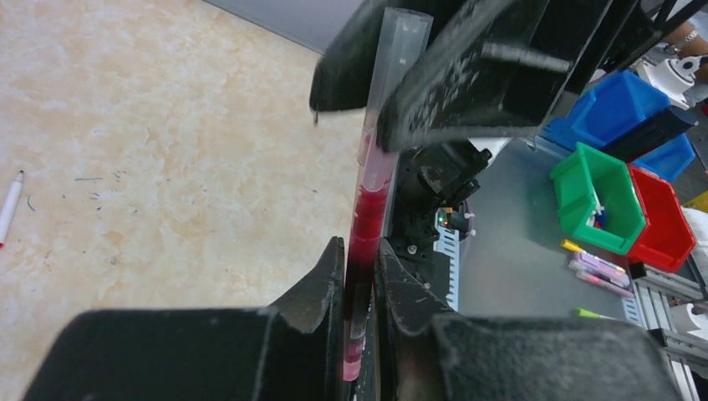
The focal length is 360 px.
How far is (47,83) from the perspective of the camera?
0.438m

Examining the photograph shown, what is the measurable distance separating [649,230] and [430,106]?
841mm

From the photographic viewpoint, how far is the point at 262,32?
24.47 inches

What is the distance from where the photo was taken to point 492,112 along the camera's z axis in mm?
117

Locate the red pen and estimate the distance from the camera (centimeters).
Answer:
(368, 209), 10.8 centimeters

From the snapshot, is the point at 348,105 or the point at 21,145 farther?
the point at 21,145

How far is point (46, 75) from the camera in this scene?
44.2 cm

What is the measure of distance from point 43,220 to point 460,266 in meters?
0.505

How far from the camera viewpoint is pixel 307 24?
2.216 ft

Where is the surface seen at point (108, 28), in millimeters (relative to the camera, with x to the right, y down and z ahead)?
(-345, -241, 507)

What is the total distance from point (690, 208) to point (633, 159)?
2127 mm

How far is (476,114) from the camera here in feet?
0.357

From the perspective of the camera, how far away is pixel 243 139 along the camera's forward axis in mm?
503

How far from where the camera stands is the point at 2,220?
1.155 feet

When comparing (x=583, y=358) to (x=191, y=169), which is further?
(x=191, y=169)

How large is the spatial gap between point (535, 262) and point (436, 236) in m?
0.200

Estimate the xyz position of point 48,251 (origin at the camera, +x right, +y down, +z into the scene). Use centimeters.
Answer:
(-30.0, 5.1, 35.7)

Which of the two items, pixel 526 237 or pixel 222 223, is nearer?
pixel 222 223
